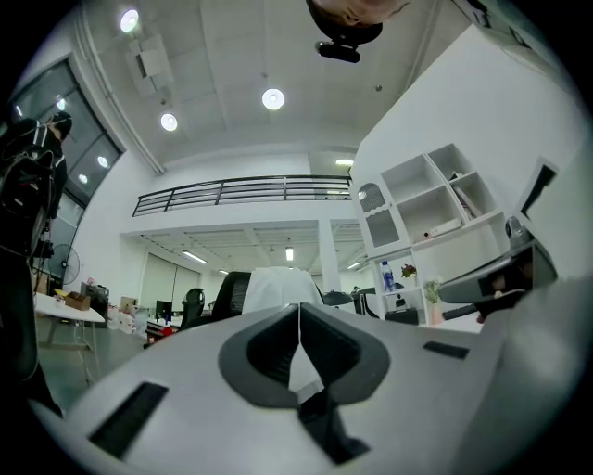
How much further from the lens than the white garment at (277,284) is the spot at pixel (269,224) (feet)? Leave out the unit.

7.2

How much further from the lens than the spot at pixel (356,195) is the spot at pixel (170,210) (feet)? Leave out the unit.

5.2

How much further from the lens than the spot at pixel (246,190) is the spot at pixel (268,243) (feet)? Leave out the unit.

2.6

